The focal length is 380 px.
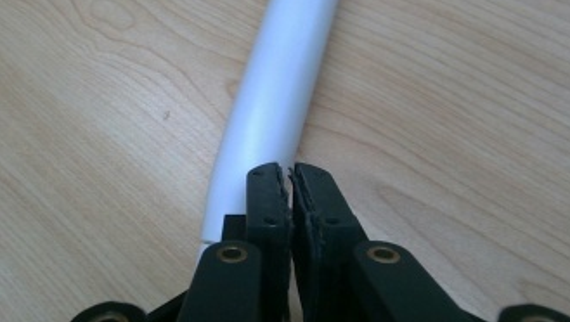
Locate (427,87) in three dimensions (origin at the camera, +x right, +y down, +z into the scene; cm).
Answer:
(5.2, -2.7, 14.5)

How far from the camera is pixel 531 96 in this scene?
14.3 centimetres

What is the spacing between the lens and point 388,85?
0.145 metres

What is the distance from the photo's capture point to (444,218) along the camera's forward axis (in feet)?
0.414

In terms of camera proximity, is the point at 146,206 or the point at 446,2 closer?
the point at 146,206

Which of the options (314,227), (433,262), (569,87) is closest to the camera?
(314,227)

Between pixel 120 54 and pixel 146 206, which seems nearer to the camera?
pixel 146 206

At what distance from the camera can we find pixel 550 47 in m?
0.151

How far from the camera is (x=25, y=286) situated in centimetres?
11.7

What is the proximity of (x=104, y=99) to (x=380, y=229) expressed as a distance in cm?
11.4

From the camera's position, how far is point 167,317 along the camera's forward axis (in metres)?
0.061

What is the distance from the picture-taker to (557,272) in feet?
0.393

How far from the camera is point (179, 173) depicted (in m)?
0.132

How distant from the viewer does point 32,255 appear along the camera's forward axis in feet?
0.398

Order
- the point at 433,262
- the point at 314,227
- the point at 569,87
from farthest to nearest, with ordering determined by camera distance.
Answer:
the point at 569,87, the point at 433,262, the point at 314,227

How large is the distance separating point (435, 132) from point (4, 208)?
0.157 meters

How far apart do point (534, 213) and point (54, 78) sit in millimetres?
184

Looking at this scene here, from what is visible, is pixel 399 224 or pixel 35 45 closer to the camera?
pixel 399 224

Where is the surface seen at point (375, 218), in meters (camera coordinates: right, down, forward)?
(0.029, 0.019, 0.126)

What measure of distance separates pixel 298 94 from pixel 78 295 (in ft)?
0.326

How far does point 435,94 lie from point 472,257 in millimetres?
59

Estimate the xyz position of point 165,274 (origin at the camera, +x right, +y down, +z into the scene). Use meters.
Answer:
(-0.039, 0.037, 0.119)

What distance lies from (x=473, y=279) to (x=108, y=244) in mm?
118
